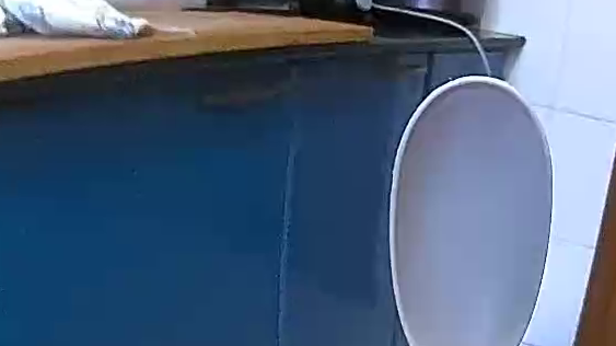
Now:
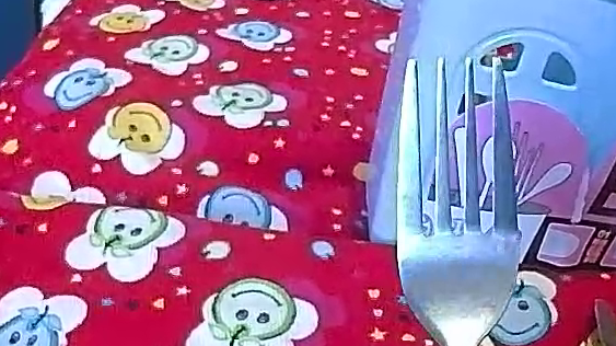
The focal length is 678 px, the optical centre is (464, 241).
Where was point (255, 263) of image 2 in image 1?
out of view
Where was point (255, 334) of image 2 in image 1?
out of view
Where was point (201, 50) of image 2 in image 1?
out of view
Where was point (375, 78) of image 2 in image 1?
out of view
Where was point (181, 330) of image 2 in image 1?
out of view
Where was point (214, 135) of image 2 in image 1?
out of view
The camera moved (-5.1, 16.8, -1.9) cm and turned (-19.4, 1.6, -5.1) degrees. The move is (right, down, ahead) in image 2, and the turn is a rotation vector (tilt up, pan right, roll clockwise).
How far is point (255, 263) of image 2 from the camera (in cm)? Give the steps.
In image 1: out of view, so can't triangulate
Depth ≈ 21.9 cm
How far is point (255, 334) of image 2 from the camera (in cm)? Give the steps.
In image 1: out of view, so can't triangulate
Depth ≈ 19.6 cm
